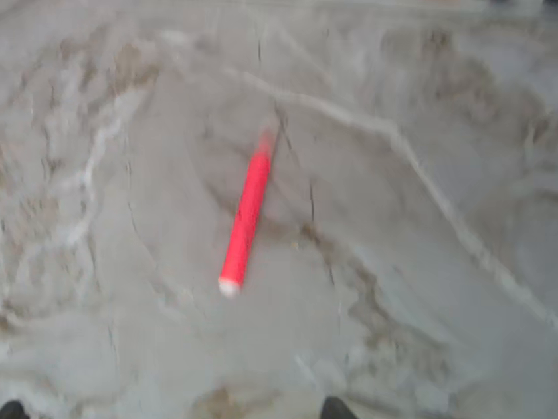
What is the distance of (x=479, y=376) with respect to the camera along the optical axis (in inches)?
12.19

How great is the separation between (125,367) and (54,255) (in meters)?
0.095

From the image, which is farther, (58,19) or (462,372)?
(58,19)

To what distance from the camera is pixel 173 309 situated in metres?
0.308

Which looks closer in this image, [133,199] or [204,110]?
[133,199]

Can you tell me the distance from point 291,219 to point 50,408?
0.204 meters

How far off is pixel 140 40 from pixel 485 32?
290 millimetres

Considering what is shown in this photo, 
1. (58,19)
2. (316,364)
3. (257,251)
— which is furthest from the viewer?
(58,19)

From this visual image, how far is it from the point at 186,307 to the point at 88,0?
30.1 cm

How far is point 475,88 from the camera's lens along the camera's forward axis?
383 mm

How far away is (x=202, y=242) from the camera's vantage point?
325 mm

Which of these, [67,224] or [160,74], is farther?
[160,74]

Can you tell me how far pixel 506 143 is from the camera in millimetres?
367

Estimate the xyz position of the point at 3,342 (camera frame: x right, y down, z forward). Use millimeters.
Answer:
(-195, 89, 290)

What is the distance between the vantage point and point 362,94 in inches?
14.83

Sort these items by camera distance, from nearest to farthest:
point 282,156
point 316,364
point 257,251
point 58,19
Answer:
point 316,364
point 257,251
point 282,156
point 58,19

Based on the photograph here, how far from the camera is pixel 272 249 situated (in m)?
0.327

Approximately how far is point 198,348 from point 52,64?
27.2 cm

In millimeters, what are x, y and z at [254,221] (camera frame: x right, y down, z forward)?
(-21, 7, 325)

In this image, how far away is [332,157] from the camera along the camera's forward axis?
355mm

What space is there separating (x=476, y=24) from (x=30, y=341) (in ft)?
1.376

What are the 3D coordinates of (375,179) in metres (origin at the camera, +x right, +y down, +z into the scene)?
(0.065, -0.022, 0.351)

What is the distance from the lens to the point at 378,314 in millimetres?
318
